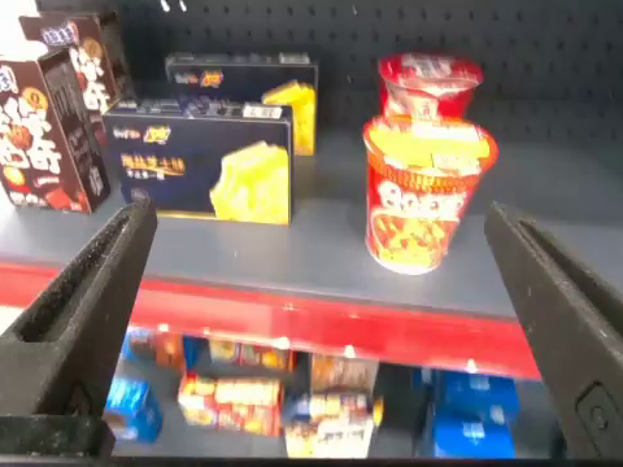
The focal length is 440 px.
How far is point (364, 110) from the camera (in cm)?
53.8
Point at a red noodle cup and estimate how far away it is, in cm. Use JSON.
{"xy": [432, 82], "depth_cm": 40.0}
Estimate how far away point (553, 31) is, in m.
0.458
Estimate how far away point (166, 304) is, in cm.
35.4
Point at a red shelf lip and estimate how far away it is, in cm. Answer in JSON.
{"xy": [421, 337], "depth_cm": 33.1}
